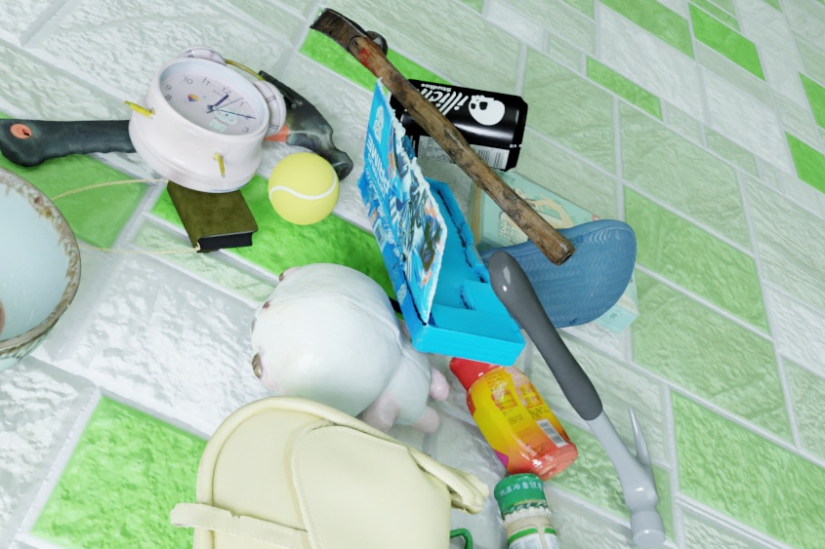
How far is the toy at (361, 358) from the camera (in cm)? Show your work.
Edges: (252, 319), (448, 384)
Physical size ≈ 16.3 cm
Apparent size = √((448 - 252)² + (384 - 319)²) = 206 px
Focal length ≈ 900 px
Depth = focal length · physical size / apparent size = 900 · 16.3 / 206 = 71.2 cm
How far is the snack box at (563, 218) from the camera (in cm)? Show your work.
Edges: (471, 190), (638, 302)
Physical size ≈ 21.8 cm
Apparent size = √((638 - 471)² + (302 - 190)²) = 201 px
Depth = focal length · physical size / apparent size = 900 · 21.8 / 201 = 97.6 cm
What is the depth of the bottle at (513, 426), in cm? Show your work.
Edges: (463, 359), (545, 480)
Physical size ≈ 12.8 cm
Apparent size = √((545 - 463)² + (480 - 359)²) = 146 px
Depth = focal length · physical size / apparent size = 900 · 12.8 / 146 = 78.9 cm
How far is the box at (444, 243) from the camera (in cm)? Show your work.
Edges: (376, 84), (511, 364)
Physical size ≈ 25.7 cm
Apparent size = √((511 - 376)² + (364 - 84)²) = 311 px
Depth = focal length · physical size / apparent size = 900 · 25.7 / 311 = 74.4 cm
